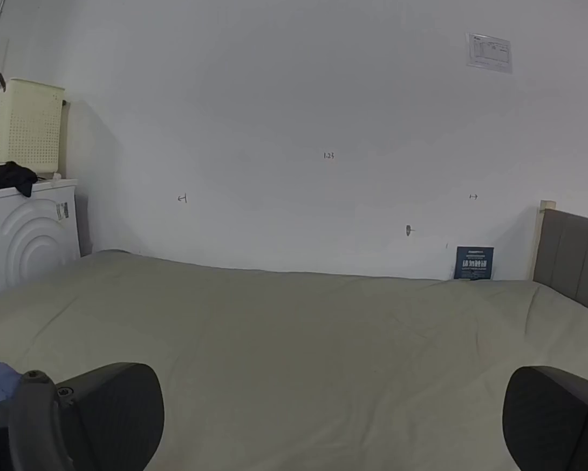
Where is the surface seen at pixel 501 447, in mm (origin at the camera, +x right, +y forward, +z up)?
(308, 329, -343)

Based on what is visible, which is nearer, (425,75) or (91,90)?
(425,75)

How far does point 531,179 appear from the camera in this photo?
1023mm

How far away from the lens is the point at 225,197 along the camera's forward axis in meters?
1.270

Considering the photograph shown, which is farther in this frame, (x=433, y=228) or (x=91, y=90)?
(x=91, y=90)

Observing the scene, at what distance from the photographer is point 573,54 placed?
84.0cm

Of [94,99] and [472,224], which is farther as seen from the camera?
[94,99]

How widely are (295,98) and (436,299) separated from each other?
0.912 meters

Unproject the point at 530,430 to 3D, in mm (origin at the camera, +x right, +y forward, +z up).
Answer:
(65, 58, -58)

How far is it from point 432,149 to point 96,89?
5.428ft

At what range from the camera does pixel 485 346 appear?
1.977 ft

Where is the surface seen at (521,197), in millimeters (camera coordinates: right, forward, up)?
(961, 1048, 151)

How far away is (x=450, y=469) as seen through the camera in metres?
0.321

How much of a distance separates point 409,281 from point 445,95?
2.468 ft

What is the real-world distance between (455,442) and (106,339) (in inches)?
29.74

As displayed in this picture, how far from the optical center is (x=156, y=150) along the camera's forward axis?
1285 millimetres

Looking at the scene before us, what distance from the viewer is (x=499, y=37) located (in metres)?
0.918

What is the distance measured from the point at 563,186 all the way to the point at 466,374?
1094 millimetres

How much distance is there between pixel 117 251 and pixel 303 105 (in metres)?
1.074

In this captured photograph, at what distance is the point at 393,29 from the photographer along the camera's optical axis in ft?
3.303

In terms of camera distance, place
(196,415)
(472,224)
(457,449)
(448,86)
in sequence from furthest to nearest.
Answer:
(472,224) → (448,86) → (196,415) → (457,449)

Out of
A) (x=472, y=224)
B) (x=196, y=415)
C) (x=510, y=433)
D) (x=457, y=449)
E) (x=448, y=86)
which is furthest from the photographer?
(x=472, y=224)

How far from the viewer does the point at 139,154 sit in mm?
1305
